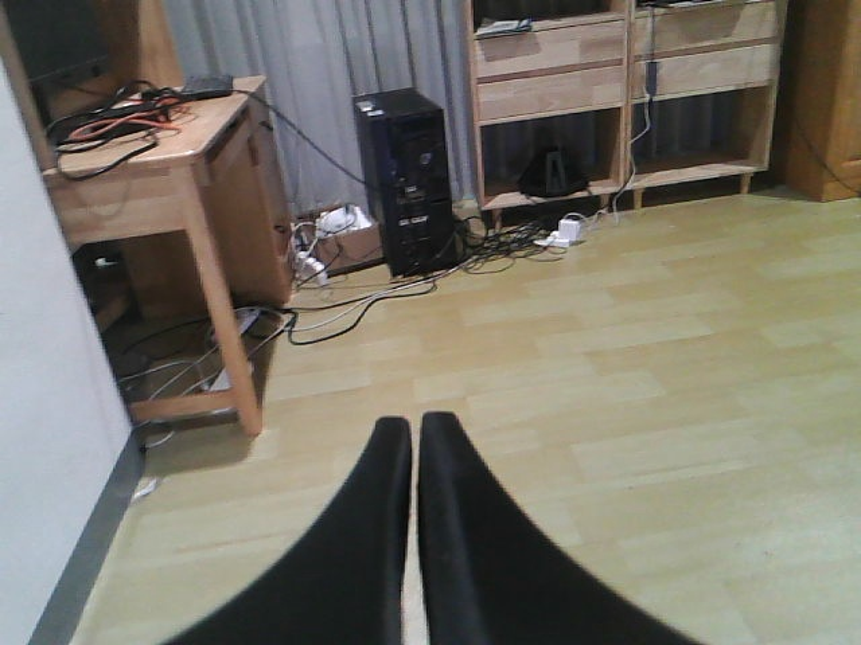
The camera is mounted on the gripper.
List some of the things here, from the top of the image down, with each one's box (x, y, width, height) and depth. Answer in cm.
gray curtain: [164, 0, 311, 212], 275.7 cm
light wood shelf unit: [468, 0, 318, 222], 246.2 cm
wooden cabinet: [775, 0, 86, 200], 256.9 cm
wooden cabinet: [630, 0, 156, 203], 249.4 cm
wooden cabinet: [470, 0, 161, 214], 247.4 cm
black computer tower: [354, 89, 105, 186], 221.7 cm
wooden desk: [44, 94, 248, 341], 156.9 cm
black bag: [518, 146, 71, 52], 266.6 cm
white power adapter: [558, 214, 23, 29], 252.0 cm
white power adapter: [296, 251, 32, 35], 248.5 cm

